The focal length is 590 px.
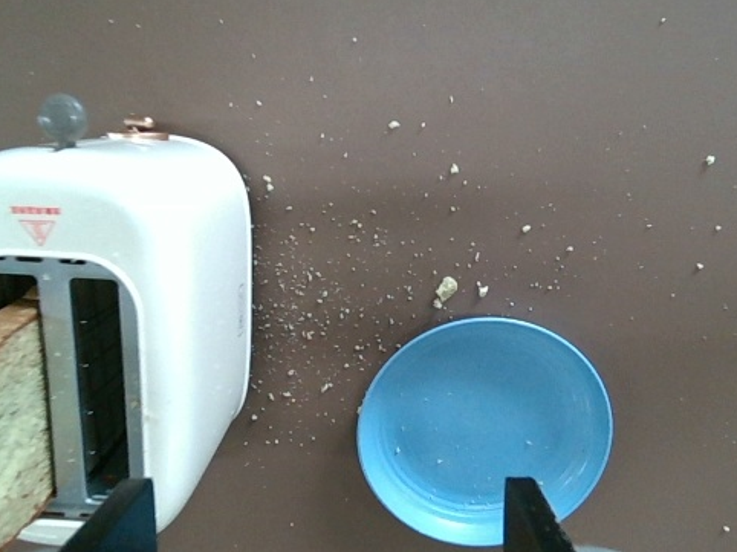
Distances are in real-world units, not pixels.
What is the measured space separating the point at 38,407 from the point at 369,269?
0.773 ft

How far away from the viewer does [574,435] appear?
1.548 ft

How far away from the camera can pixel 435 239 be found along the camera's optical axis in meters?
0.445

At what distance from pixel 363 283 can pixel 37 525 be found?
0.256 m

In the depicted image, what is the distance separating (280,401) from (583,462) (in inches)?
9.72

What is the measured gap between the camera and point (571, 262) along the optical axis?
1.469 feet

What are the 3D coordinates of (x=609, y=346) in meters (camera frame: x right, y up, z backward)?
(0.189, -0.055, -0.465)

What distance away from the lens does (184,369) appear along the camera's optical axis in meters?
0.313

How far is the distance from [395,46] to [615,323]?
267 millimetres

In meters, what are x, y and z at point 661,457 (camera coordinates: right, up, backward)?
(0.243, -0.151, -0.490)

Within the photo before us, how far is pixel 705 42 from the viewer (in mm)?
405

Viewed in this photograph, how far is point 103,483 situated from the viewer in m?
0.337

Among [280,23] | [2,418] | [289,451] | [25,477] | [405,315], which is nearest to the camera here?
[2,418]

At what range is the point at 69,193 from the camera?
27.8cm

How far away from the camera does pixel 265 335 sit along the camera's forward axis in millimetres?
468

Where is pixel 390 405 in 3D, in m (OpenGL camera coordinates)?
(0.018, -0.103, -0.473)

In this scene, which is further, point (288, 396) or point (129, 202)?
point (288, 396)

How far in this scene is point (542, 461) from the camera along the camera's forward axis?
48.4 centimetres

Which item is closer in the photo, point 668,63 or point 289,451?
point 668,63

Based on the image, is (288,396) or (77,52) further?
(288,396)

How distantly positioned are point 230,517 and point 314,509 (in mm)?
73

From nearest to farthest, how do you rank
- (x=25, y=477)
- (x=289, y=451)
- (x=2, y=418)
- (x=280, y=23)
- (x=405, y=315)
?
1. (x=2, y=418)
2. (x=25, y=477)
3. (x=280, y=23)
4. (x=405, y=315)
5. (x=289, y=451)

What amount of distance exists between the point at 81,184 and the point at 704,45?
0.408 meters
